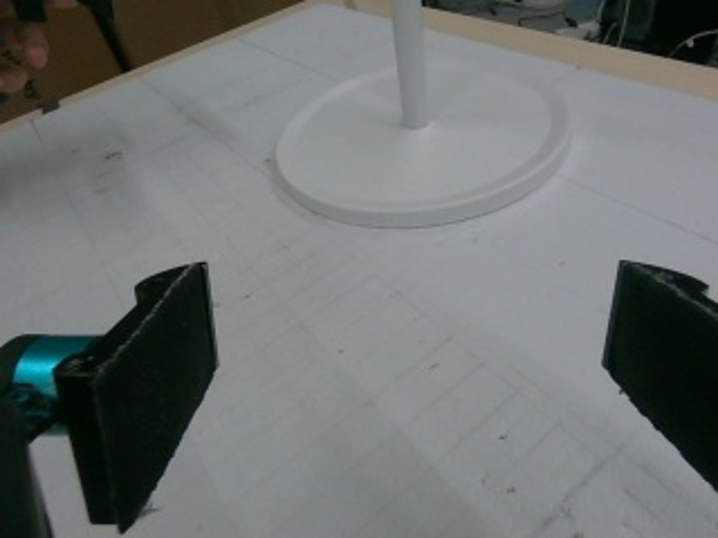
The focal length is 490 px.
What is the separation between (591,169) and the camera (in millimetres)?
295

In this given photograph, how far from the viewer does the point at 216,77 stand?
516mm

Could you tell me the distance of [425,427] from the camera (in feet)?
0.642

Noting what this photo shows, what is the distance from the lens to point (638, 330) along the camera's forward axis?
0.090 metres

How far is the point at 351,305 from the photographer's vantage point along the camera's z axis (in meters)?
0.249

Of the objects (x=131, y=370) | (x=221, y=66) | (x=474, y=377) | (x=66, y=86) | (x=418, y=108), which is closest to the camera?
(x=131, y=370)

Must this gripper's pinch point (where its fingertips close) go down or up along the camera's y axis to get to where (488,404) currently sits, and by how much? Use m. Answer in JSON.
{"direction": "down", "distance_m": 0.049}

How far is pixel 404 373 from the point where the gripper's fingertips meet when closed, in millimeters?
111

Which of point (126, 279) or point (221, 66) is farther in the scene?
point (221, 66)

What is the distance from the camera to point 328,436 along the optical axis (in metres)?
0.200

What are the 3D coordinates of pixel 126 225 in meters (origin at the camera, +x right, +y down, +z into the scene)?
(-0.163, -0.031, 0.342)

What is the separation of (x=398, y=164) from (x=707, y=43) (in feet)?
4.796

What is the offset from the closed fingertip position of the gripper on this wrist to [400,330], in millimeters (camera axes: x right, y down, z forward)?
(11, 23, 120)

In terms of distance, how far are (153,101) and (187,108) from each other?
0.055m

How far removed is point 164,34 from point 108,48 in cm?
21.3

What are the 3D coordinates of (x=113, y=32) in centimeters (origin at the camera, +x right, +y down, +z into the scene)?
(-84.3, -81.3, 166.0)

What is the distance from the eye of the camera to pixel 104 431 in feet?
0.212

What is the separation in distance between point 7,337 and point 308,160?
21.3 cm

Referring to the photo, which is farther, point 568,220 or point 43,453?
point 568,220

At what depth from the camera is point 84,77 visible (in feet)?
5.641

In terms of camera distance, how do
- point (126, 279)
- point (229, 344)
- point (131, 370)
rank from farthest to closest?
point (126, 279), point (229, 344), point (131, 370)

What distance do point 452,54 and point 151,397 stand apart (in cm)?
45.2

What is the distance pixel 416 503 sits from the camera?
6.91 inches

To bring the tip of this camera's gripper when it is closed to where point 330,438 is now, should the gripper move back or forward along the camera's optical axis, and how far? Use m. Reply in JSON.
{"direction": "forward", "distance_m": 0.087}

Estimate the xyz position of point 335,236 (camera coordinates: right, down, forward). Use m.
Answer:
(-0.014, -0.019, 0.291)

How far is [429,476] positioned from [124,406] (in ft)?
0.459

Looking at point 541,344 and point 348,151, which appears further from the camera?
point 348,151
